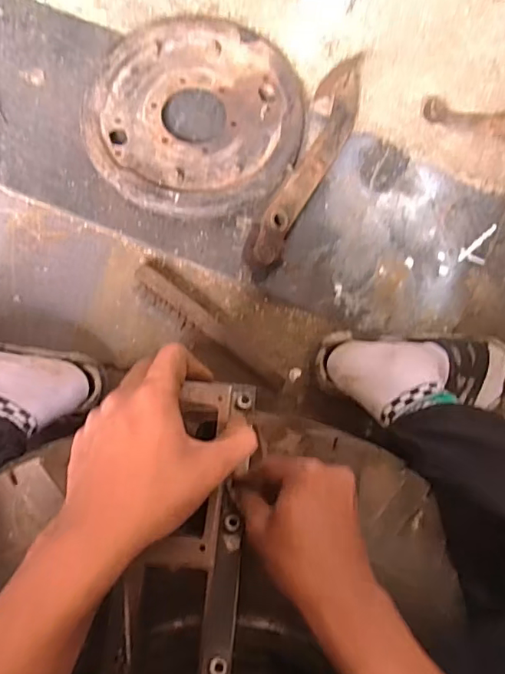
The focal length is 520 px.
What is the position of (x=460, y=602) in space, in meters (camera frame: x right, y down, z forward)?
(0.180, 0.230, 0.450)

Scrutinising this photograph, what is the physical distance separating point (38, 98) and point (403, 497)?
673mm

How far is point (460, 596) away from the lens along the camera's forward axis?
0.452 meters

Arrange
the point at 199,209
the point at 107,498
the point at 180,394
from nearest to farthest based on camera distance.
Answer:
the point at 107,498 → the point at 180,394 → the point at 199,209

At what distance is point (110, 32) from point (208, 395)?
2.045ft

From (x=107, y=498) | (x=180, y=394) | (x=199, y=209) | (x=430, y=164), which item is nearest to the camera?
(x=107, y=498)

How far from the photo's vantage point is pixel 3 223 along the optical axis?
2.210ft

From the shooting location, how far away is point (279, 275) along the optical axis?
2.290ft

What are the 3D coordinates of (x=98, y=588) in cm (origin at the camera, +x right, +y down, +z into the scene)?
(-8.2, 13.5, 27.9)

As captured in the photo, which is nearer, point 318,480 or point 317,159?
point 318,480

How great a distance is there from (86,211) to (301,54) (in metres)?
0.385

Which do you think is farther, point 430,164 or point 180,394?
point 430,164

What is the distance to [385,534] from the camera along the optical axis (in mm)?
470

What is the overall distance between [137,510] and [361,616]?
0.524ft

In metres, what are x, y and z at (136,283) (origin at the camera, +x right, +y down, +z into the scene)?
(-0.149, -0.068, 0.664)

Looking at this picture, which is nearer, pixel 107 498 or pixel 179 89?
pixel 107 498

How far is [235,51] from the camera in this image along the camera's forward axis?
70.8cm

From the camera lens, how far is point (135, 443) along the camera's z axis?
305 mm

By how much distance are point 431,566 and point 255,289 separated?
385 millimetres

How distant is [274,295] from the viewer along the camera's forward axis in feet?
2.281

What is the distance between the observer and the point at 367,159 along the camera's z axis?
729 millimetres

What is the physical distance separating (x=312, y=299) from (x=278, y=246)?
0.281 ft

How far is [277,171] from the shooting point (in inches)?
26.76
